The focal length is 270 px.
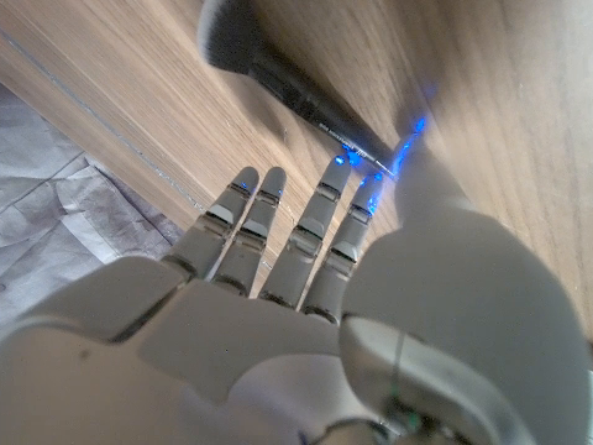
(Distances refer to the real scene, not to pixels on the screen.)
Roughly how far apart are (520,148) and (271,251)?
1.077 feet

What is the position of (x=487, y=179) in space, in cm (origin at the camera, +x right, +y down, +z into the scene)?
(9.0, -1.8, 13.2)

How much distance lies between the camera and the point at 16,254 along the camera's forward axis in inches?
19.09

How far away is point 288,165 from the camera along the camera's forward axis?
20.9 cm

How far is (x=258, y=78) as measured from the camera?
0.138m

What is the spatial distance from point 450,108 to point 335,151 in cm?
6.9

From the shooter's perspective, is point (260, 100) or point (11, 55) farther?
point (11, 55)

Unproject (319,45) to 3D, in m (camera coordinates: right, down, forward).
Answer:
(0.010, -0.072, 0.124)

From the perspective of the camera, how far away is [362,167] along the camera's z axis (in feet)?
0.531

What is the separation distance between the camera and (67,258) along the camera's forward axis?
0.524 metres

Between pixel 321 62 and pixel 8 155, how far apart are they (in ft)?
2.064

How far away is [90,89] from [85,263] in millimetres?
379

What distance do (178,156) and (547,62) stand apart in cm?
30.4

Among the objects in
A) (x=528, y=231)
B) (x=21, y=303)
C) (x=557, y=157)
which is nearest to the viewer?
(x=557, y=157)

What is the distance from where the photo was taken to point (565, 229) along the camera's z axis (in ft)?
0.429

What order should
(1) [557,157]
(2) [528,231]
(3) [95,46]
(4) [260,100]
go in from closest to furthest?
(1) [557,157] < (2) [528,231] < (4) [260,100] < (3) [95,46]

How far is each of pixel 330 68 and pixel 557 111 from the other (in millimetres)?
87

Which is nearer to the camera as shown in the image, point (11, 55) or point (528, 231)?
point (528, 231)

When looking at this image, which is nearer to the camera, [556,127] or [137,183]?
[556,127]

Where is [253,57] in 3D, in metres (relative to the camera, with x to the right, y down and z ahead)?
(-0.020, -0.072, 0.133)

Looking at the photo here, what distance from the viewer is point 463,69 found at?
0.338ft

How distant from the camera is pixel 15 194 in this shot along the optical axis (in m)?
0.483

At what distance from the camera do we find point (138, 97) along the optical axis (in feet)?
0.821
